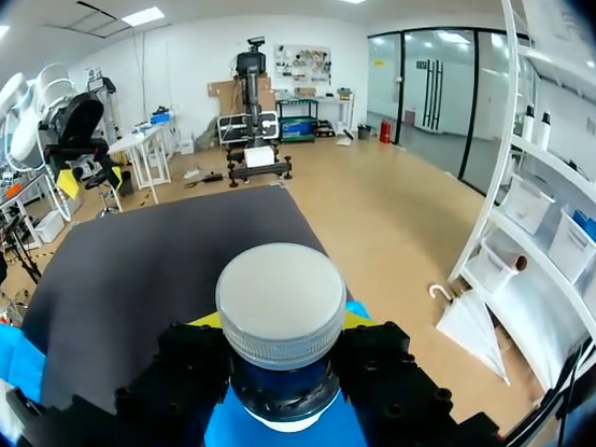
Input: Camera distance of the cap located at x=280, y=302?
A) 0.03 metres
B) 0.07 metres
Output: B
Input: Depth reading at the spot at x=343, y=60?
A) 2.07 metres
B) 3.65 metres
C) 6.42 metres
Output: B
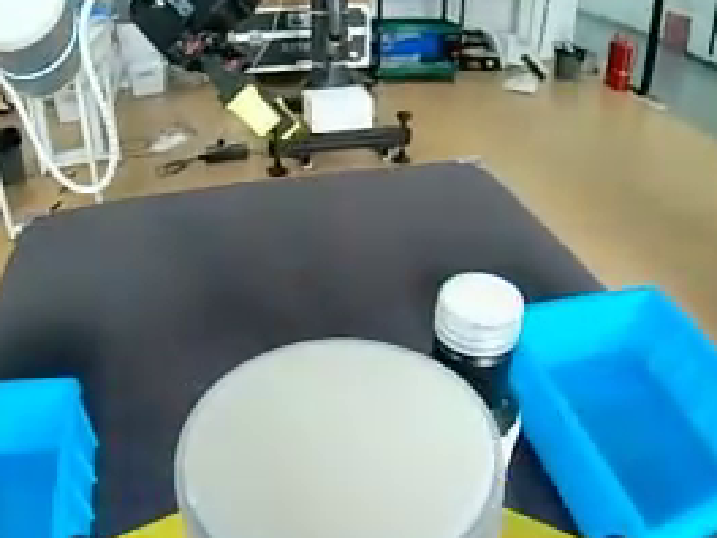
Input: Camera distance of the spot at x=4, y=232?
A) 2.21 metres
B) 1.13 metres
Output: A
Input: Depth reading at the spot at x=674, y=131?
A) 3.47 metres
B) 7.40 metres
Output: A
